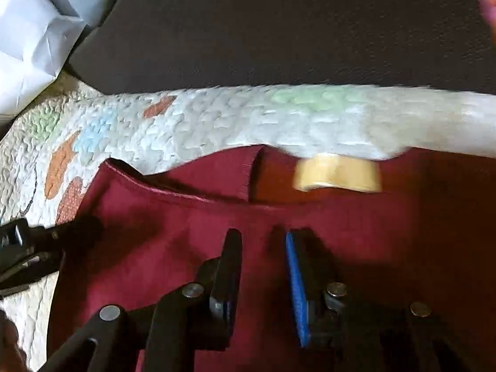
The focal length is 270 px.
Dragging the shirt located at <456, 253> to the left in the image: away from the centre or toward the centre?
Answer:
Toward the centre.
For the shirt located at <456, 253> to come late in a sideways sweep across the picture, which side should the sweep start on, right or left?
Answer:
Left.
